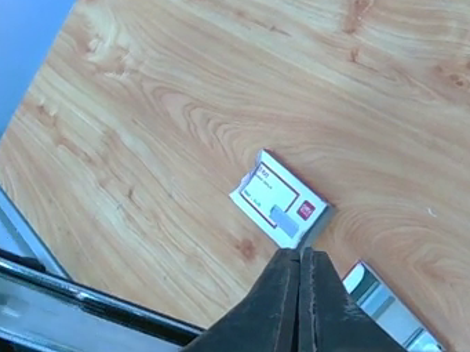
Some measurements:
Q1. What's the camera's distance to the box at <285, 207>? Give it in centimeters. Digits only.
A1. 36.2

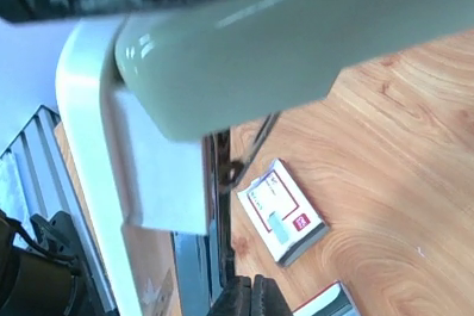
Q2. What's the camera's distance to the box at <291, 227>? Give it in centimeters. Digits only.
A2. 32.0

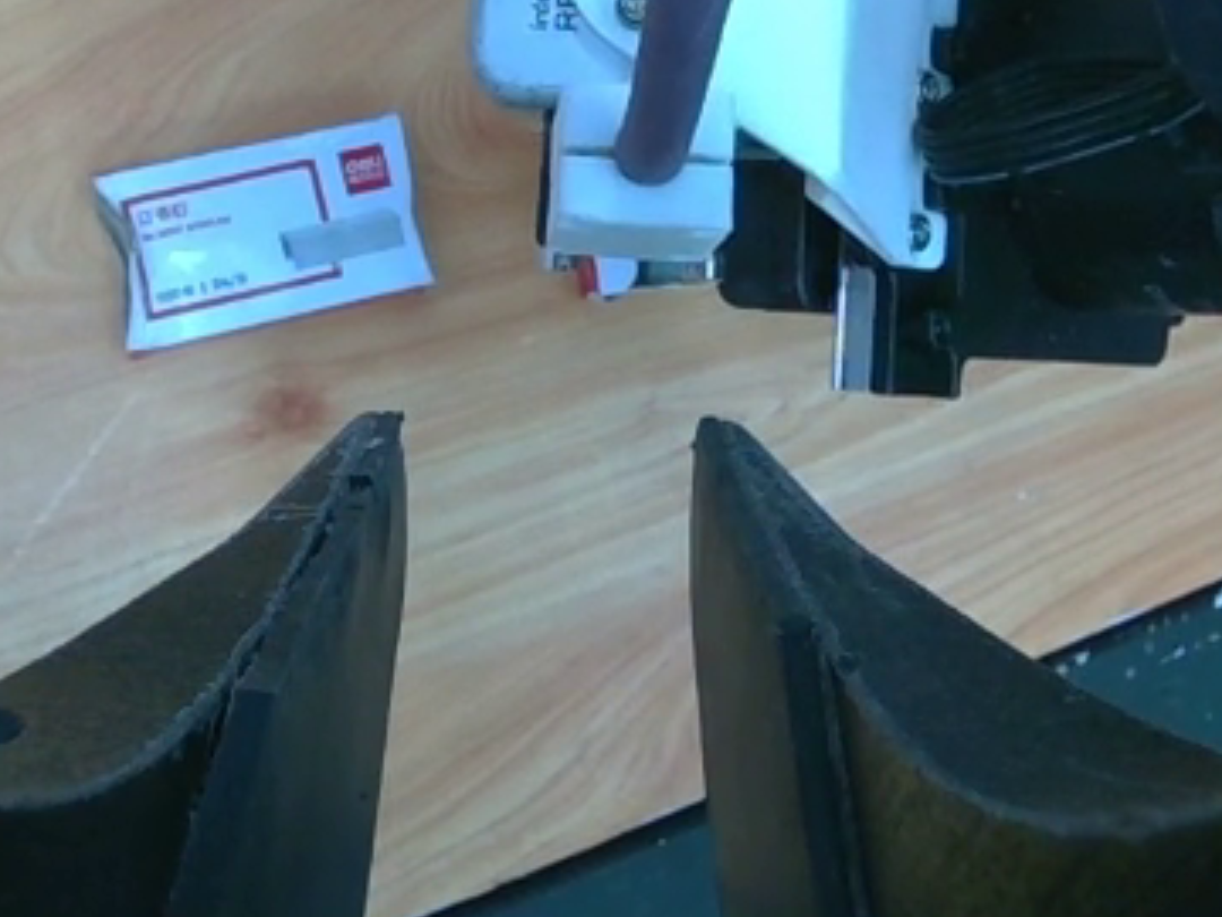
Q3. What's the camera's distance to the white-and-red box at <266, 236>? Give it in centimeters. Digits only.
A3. 31.7

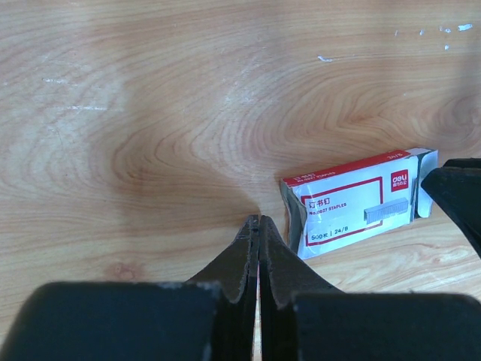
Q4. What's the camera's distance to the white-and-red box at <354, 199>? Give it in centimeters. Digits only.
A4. 15.3

